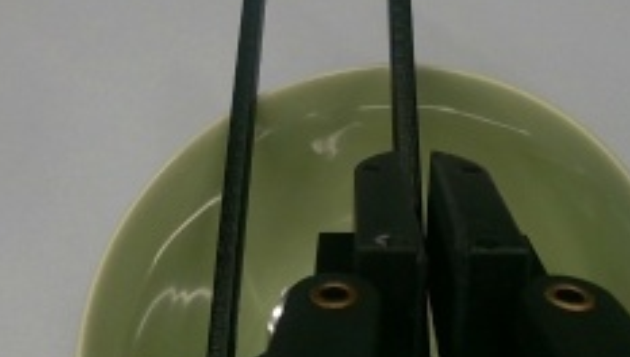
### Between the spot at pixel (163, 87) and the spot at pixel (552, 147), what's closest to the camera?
spot at pixel (552, 147)

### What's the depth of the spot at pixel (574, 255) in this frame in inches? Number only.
5.6

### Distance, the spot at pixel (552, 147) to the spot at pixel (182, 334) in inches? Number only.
4.1

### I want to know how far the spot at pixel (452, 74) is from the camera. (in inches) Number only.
5.8

